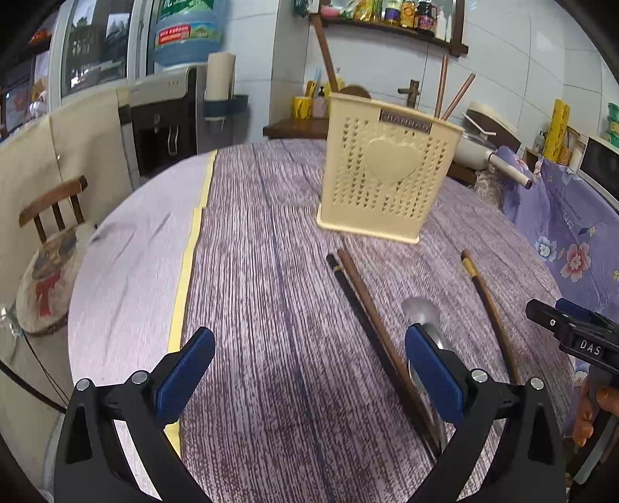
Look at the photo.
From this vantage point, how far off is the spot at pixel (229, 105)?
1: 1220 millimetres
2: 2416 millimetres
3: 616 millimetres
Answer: 3: 616 millimetres
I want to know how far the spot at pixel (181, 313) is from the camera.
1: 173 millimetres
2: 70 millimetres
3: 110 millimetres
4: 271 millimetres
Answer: 1: 173 millimetres
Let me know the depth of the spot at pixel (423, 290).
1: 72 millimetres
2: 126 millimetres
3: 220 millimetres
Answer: 3: 220 millimetres
